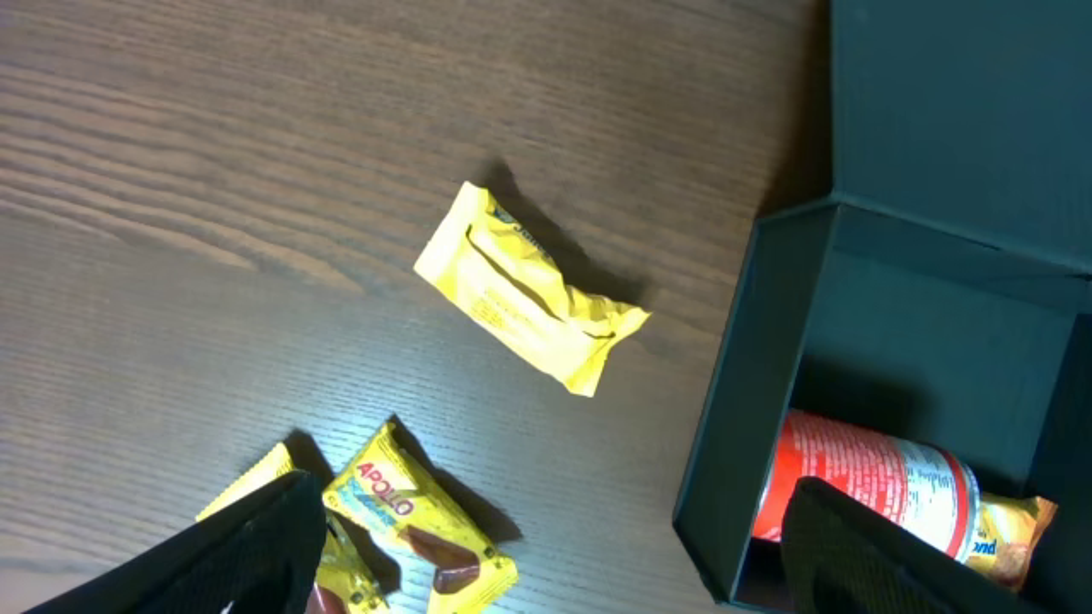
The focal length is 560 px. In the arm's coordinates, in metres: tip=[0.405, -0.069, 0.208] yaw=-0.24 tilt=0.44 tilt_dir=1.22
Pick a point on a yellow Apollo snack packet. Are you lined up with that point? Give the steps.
Yellow Apollo snack packet: at (487, 265)
Where the gripper would land: (527, 365)
Error right in the image ≈ -0.020 m
Error up in the image ≈ 0.052 m
Image right, in the arm's axes = (cos(yaw), sin(yaw)) = (cos(-0.24), sin(-0.24)) = (0.971, -0.238)
Image up, in the arm's axes = (-sin(yaw), cos(yaw)) = (0.238, 0.971)
Move = error right × image right + error up × image up = -0.020 × (0.971, -0.238) + 0.052 × (0.238, 0.971) = (-0.007, 0.055) m
New position = tip + move = (0.405, -0.069) + (-0.007, 0.055) = (0.398, -0.014) m
Length of the move = √((-0.007)² + 0.055²) = 0.055 m
Lined up (within 0.02 m)? 0.055 ≥ 0.02, so no
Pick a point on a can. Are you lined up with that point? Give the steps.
Can: at (896, 474)
Where the gripper would land: (527, 365)
Error right in the image ≈ 0.168 m
Error up in the image ≈ -0.042 m
Image right, in the arm's axes = (cos(yaw), sin(yaw)) = (cos(-0.24), sin(-0.24)) = (0.971, -0.238)
Image up, in the arm's axes = (-sin(yaw), cos(yaw)) = (0.238, 0.971)
Move = error right × image right + error up × image up = 0.168 × (0.971, -0.238) + (-0.042) × (0.238, 0.971) = (0.153, -0.081) m
New position = tip + move = (0.405, -0.069) + (0.153, -0.081) = (0.558, -0.150) m
Length of the move = √(0.153² + (-0.081)²) = 0.173 m
Lined up (within 0.02 m)? 0.173 ≥ 0.02, so no
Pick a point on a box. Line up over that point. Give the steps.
Box: at (908, 331)
Where the gripper would land: (527, 365)
Error right in the image ≈ 0.218 m
Error up in the image ≈ 0.019 m
Image right, in the arm's axes = (cos(yaw), sin(yaw)) = (cos(-0.24), sin(-0.24)) = (0.971, -0.238)
Image up, in the arm's axes = (-sin(yaw), cos(yaw)) = (0.238, 0.971)
Move = error right × image right + error up × image up = 0.218 × (0.971, -0.238) + 0.019 × (0.238, 0.971) = (0.216, -0.033) m
New position = tip + move = (0.405, -0.069) + (0.216, -0.033) = (0.621, -0.102) m
Length of the move = √(0.216² + (-0.033)²) = 0.219 m
Lined up before moving (within 0.02 m)? 0.219 ≥ 0.02, so no
